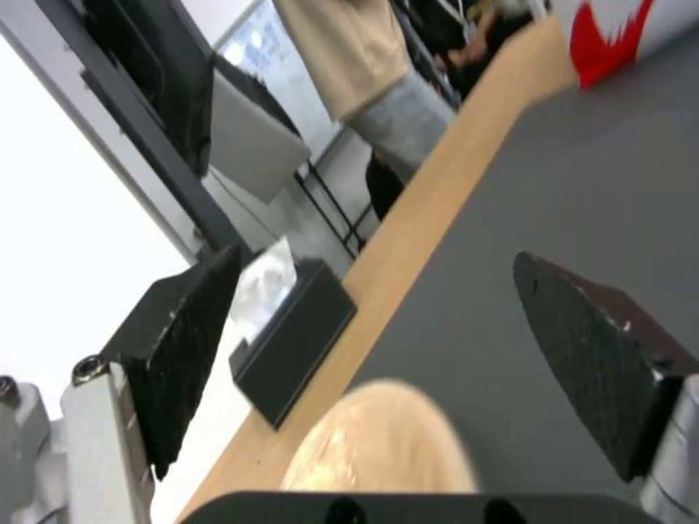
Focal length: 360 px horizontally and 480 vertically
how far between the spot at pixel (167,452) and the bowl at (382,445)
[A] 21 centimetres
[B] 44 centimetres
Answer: A
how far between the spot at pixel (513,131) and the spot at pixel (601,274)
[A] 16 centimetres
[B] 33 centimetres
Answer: B
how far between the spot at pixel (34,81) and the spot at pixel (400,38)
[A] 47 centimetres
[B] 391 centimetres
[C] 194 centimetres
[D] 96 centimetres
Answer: D
